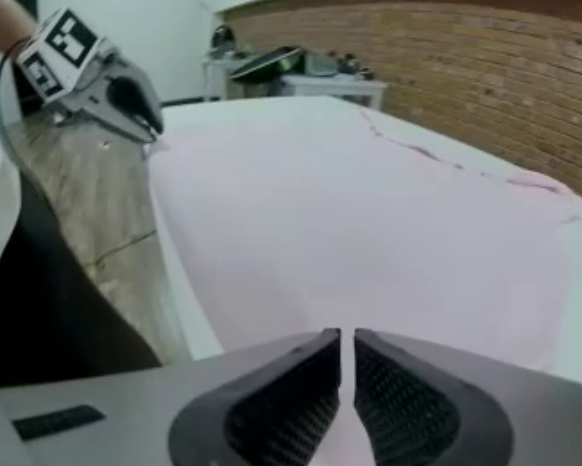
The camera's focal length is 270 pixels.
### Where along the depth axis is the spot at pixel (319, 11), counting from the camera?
about 70.6 in

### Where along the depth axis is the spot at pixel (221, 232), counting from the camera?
about 9.5 in

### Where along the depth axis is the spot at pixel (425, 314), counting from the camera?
about 6.7 in

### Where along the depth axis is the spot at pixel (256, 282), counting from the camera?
about 7.7 in

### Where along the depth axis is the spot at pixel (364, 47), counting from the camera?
about 62.5 in

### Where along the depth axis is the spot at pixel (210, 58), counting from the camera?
about 103.8 in

